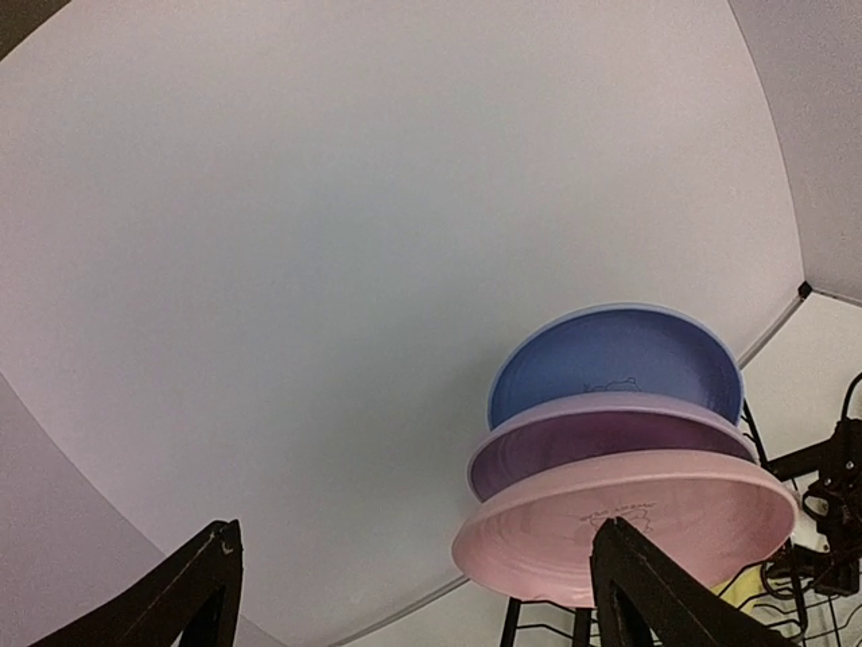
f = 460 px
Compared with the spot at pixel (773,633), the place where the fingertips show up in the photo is higher.
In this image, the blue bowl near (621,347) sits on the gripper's right.
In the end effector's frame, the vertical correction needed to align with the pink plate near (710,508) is 9 cm down.
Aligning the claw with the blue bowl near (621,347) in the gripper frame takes 13 cm right and 5 cm down.
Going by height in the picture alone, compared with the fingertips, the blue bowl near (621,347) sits higher.
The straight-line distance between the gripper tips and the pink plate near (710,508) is 20 cm.
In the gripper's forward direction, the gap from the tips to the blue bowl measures 19 cm.
